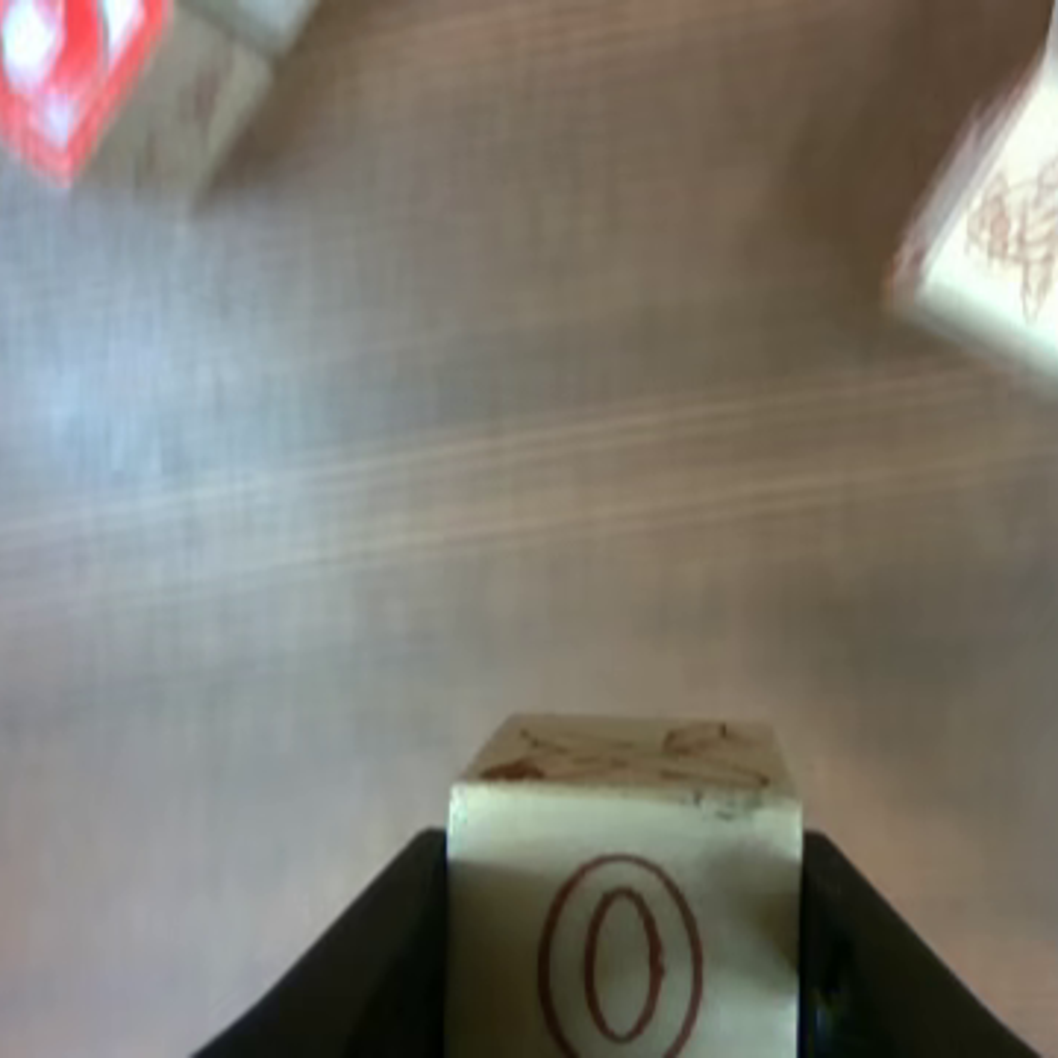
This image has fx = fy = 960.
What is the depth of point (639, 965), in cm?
8.2
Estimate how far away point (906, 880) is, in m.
0.17
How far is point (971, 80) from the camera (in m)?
0.14
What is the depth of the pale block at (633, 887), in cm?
8.3
